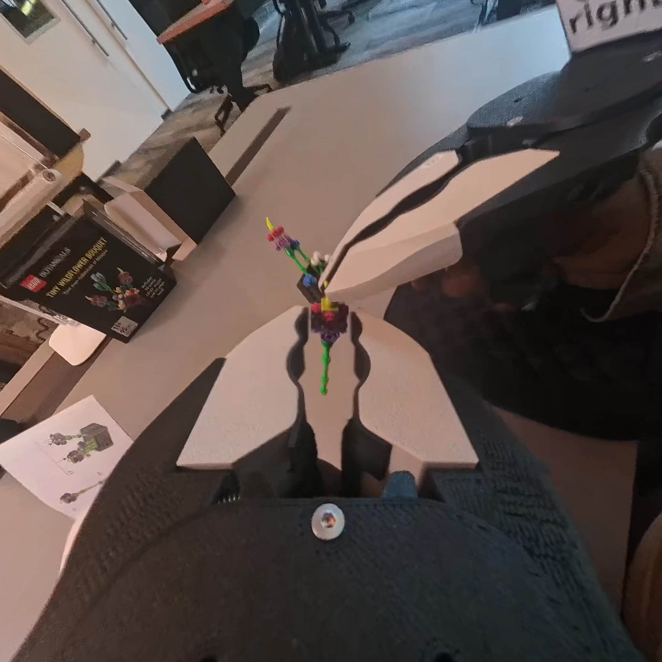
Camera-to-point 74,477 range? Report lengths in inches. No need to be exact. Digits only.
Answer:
10
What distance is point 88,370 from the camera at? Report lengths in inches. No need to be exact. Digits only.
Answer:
16
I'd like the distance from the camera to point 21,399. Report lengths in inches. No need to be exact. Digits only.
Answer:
17
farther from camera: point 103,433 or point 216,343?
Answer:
point 216,343
